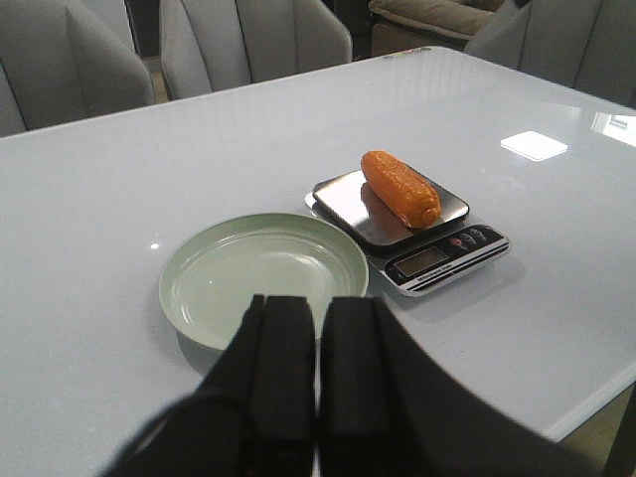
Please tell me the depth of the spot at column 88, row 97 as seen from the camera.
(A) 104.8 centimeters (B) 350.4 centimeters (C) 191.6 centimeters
(A)
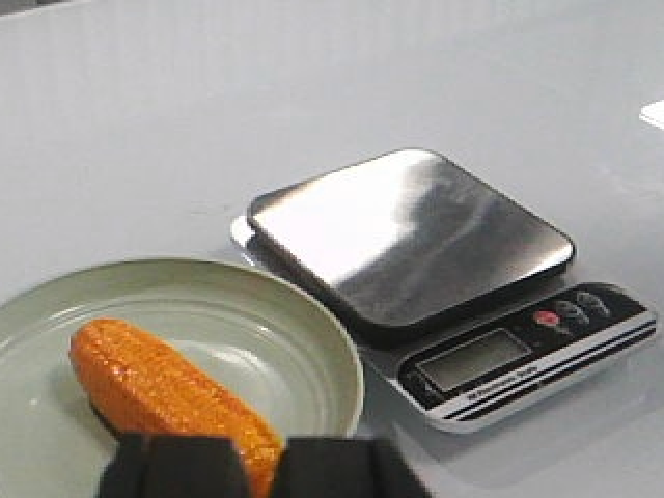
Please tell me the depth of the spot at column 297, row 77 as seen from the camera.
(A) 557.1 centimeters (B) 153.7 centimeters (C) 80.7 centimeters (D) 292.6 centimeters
(C)
